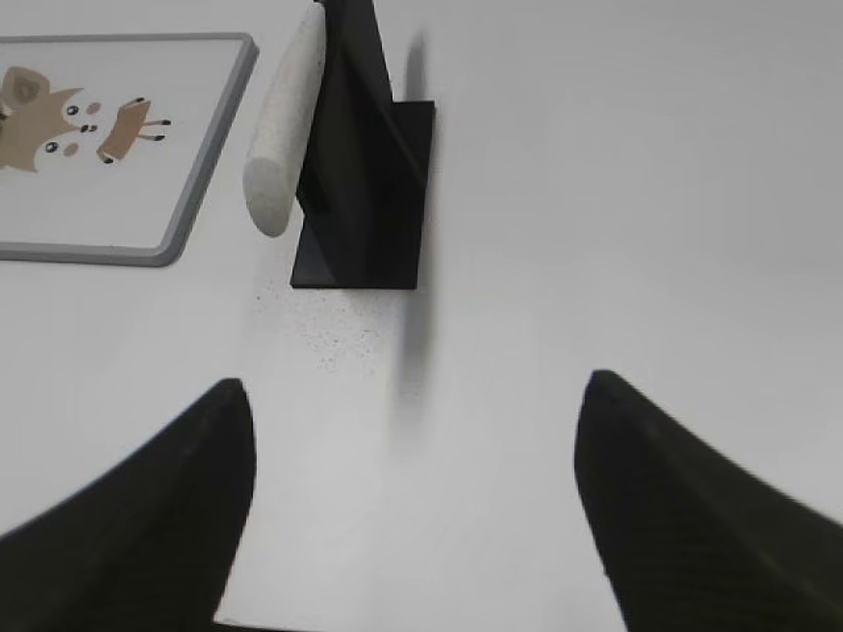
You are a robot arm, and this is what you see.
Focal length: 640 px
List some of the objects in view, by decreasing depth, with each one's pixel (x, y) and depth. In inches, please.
white tray: [109, 145], 18.7 in
black metal stand: [364, 179], 14.7 in
white foam roll: [271, 171], 9.7 in

